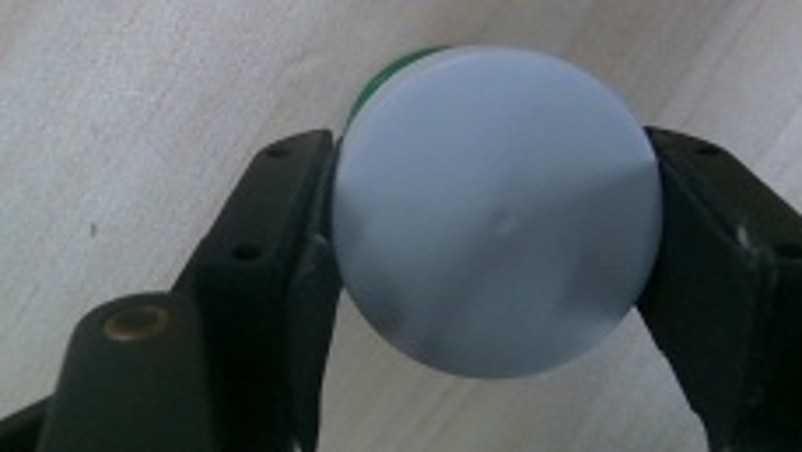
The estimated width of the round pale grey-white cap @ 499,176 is 3.9 centimetres.
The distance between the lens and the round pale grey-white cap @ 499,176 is 8.9 centimetres.
